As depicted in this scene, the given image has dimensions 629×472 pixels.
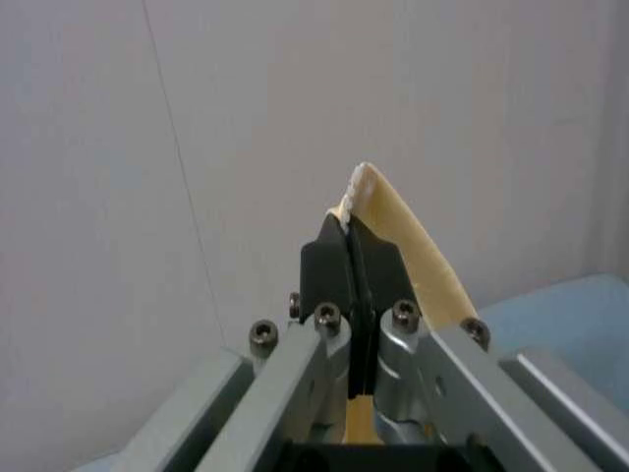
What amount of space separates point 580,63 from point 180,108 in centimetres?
59.4

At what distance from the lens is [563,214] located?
56.3 centimetres

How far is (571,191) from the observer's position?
552 mm

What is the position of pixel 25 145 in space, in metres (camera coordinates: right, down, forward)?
(-0.389, -0.095, 0.429)

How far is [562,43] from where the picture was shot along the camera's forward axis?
472 mm

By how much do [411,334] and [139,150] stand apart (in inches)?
16.48

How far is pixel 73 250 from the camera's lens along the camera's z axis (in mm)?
437

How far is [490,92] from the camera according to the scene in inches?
18.31

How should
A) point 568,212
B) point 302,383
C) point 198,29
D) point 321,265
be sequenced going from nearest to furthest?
point 302,383
point 321,265
point 198,29
point 568,212

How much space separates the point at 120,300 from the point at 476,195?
0.550 metres

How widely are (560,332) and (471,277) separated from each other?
0.137 m

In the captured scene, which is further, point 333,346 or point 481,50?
point 481,50

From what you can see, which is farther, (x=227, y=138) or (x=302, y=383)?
(x=227, y=138)

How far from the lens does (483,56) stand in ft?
1.467

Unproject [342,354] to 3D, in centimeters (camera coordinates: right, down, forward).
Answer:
(0.9, 2.5, 9.1)

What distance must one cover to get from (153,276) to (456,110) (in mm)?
465

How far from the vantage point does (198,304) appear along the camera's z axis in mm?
463

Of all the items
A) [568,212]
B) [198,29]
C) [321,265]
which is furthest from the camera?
[568,212]

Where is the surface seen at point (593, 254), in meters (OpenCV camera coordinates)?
(0.546, 0.023, 0.607)

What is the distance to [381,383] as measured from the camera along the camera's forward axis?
0.097 m

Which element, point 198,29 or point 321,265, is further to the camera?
point 198,29

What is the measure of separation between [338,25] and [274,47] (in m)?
0.084

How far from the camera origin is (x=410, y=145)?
1.486ft
